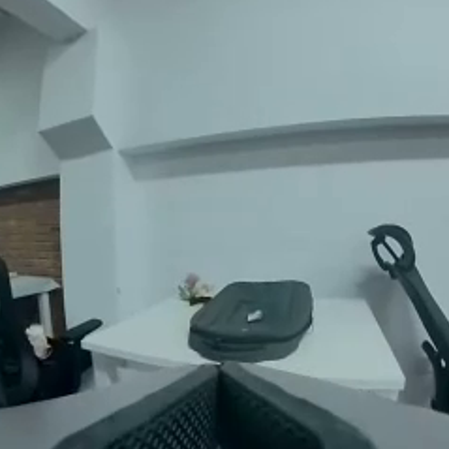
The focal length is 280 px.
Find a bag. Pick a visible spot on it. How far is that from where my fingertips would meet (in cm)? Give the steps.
Where the fingertips would meet: pixel (207, 358), depth ≈ 10.7 cm
Bag: pixel (278, 305), depth ≈ 84.8 cm
Ahead = object depth - fingertip depth = 84.8 - 10.7 = 74.1 cm
Right of the fingertips ≈ 17.1 cm
Down from the fingertips ≈ 19.5 cm
Total distance = sqrt(ahead^2 + right^2 + down^2) = sqrt(74.1^2 + 17.1^2 + 19.5^2) = 78.5 cm
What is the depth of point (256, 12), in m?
1.181
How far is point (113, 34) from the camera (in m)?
1.321
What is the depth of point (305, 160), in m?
1.288
